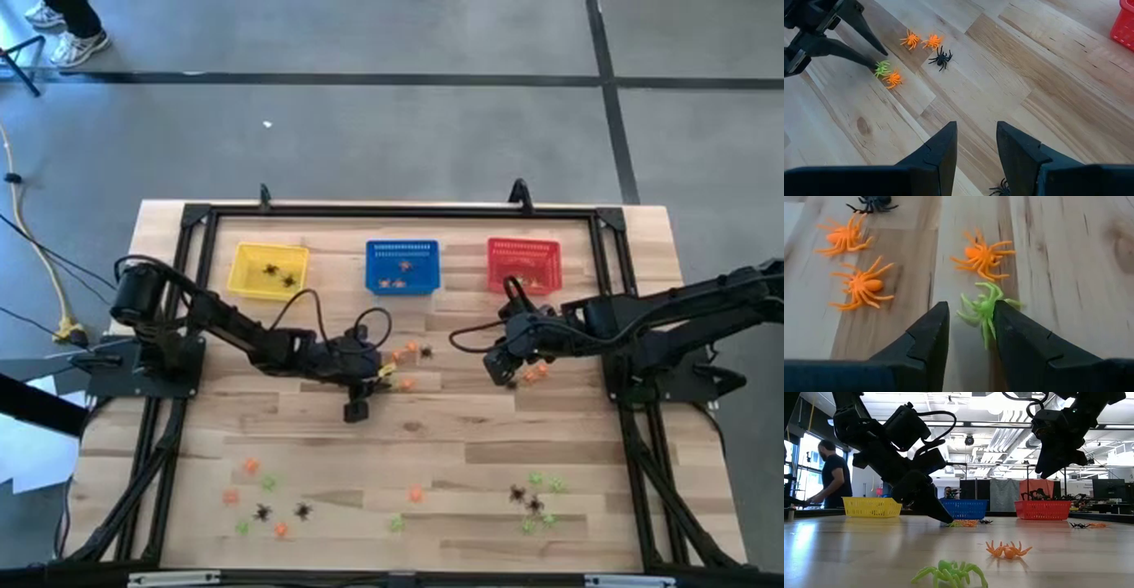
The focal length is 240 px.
Is the black spider at column 872, row 199 positioned less than 22 centimeters from the arm's fingertips? Yes or no?
Yes.

How far off is the light green spider at column 984, row 304 from the hand's fingertips? A rough figure will do. Reply in plain English.
About 1 centimeter from the light green spider at column 984, row 304.

